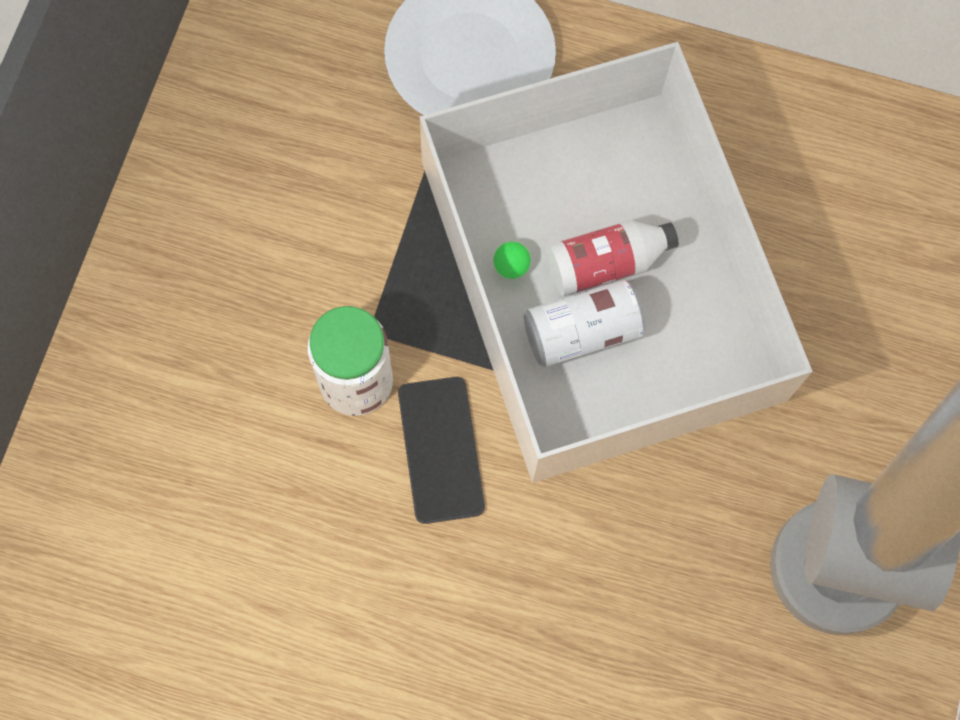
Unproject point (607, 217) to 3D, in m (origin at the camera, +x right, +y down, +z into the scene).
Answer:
(0.147, -0.164, 1.664)

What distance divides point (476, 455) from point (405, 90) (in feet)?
1.452

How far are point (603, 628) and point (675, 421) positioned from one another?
0.768ft

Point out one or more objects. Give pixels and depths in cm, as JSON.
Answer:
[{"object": "can", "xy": [584, 323], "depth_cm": 155.9}, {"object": "jar", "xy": [351, 360], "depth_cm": 145.4}]

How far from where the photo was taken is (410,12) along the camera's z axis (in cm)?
172.0

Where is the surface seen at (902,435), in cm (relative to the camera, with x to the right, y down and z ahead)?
(46.8, 8.4, 159.9)

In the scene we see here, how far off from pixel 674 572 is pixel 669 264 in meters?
0.352

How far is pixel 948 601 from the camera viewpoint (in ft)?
5.076

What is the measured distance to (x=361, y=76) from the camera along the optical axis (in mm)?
1713

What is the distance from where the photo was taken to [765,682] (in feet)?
4.986

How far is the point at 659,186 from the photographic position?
5.498 feet

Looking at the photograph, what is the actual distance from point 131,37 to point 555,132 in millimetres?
492

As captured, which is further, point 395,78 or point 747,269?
point 395,78

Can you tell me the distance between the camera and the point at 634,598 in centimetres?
154.3

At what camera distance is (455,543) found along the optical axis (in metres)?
1.556

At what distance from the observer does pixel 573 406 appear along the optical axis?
159.9cm

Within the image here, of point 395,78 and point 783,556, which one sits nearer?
point 783,556
